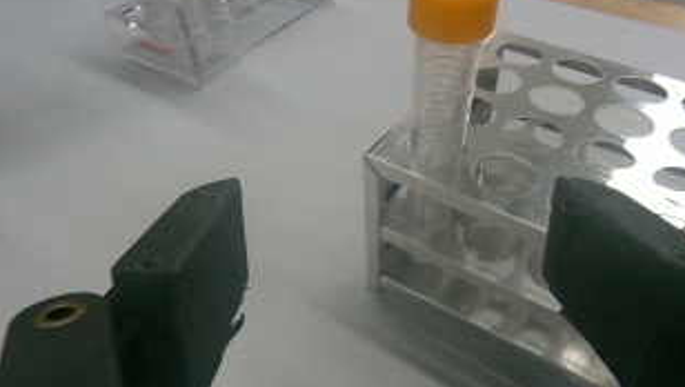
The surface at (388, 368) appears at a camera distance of eighteen centimetres.
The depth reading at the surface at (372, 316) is nineteen centimetres.
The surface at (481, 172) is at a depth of fifteen centimetres.
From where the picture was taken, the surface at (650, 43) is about thirty-four centimetres away.
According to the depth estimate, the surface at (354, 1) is forty centimetres from the camera.
